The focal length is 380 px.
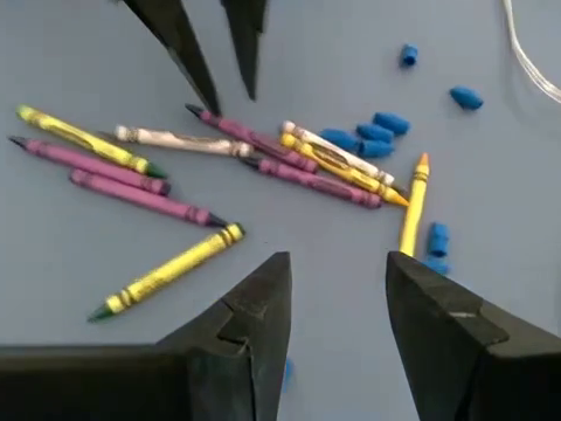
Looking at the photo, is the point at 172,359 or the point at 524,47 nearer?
the point at 172,359

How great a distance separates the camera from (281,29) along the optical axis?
0.276 metres

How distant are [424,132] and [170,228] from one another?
0.182 m

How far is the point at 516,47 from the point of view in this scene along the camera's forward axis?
0.297 meters

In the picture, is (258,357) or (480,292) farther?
(480,292)

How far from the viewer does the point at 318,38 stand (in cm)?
27.8

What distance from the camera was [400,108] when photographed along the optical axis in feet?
0.874

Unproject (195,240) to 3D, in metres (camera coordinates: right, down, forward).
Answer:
(-0.048, 0.017, 0.219)

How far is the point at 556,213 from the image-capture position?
0.253 metres

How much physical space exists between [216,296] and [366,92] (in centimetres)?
17.2

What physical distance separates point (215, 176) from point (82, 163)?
0.242 feet

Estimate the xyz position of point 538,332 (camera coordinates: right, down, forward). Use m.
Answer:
(0.043, 0.020, 0.060)

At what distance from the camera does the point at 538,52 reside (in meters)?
0.301

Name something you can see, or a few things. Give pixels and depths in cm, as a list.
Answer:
- yellow crayon (166, 273): 20.5 cm

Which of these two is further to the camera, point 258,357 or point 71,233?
point 71,233

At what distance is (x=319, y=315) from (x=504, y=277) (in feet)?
0.406

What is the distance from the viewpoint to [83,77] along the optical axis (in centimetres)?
24.4

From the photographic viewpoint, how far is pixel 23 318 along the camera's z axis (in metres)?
0.197
